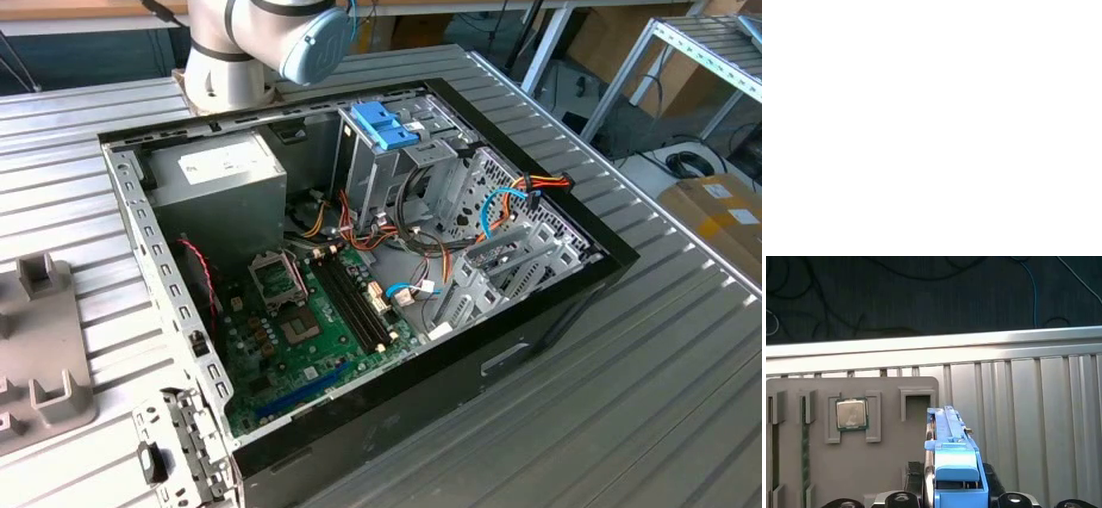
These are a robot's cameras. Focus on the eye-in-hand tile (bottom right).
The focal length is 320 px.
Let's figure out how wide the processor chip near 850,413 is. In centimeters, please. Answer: 3.4
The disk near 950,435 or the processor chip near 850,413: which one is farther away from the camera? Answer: processor chip
